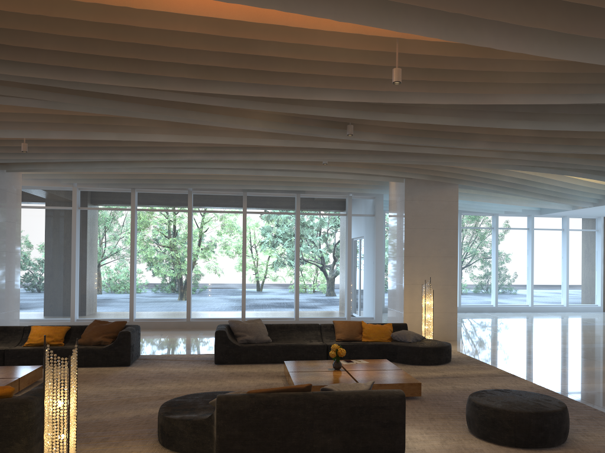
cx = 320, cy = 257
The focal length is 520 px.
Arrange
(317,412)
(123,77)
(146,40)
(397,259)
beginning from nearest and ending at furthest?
1. (317,412)
2. (146,40)
3. (123,77)
4. (397,259)

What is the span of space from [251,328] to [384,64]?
5380mm

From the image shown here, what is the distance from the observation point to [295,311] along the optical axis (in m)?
13.6

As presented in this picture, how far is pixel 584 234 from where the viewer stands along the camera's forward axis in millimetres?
19382

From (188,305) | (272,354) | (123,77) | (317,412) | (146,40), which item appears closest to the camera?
(317,412)

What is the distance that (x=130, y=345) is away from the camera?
844 centimetres

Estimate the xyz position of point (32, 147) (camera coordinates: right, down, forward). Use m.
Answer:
(-5.01, -1.90, 9.11)

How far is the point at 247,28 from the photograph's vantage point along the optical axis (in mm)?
4906

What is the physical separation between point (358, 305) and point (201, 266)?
4.27 meters

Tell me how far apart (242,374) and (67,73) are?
186 inches

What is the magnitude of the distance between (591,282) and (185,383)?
17.0m

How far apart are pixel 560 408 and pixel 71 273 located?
1149cm

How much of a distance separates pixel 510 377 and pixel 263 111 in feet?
17.5

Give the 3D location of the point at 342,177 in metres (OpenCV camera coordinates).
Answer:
(0.47, -1.68, 11.06)

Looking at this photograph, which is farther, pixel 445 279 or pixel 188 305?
pixel 188 305

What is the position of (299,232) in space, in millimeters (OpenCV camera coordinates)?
(-558, -627, 13654)

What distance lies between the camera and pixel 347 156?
898cm

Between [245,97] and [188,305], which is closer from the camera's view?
[245,97]

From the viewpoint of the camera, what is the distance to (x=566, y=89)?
5.64 metres

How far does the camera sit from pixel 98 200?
13117 mm

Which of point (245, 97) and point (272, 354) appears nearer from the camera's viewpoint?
point (245, 97)

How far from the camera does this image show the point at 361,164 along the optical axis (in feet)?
33.6

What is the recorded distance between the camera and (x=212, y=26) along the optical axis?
4.83 m
